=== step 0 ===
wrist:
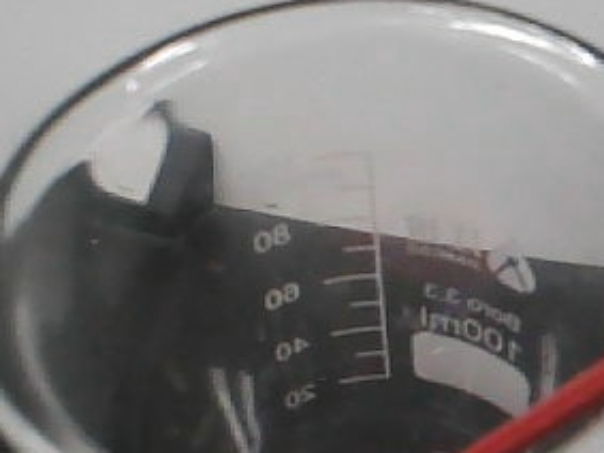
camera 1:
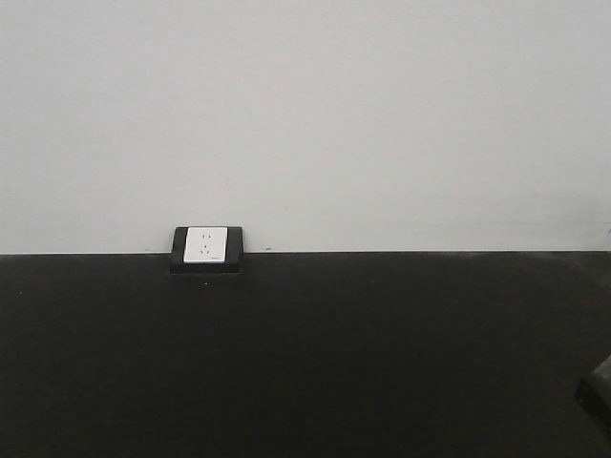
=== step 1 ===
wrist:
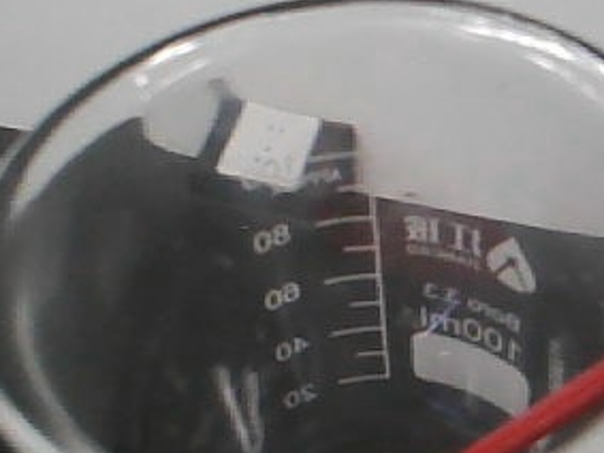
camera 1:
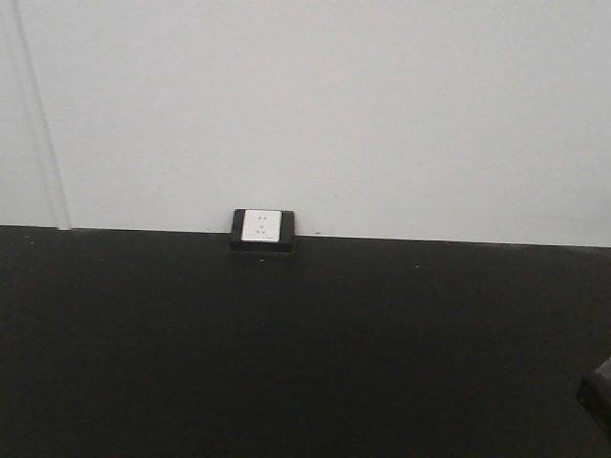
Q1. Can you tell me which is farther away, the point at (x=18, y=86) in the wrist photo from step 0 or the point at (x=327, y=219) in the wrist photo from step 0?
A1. point at (x=18, y=86) in the wrist photo from step 0

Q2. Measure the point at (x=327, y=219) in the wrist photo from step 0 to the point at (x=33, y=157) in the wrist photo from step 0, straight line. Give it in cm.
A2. 4.3

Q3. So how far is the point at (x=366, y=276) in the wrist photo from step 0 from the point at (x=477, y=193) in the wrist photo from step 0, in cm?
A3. 2.1

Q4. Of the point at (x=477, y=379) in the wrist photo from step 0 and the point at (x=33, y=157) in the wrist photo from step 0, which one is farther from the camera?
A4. point at (x=477, y=379) in the wrist photo from step 0

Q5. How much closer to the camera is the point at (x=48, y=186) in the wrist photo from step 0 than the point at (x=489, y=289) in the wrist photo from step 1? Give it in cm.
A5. 2.7

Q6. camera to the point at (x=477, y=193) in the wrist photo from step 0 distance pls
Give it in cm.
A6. 12.9

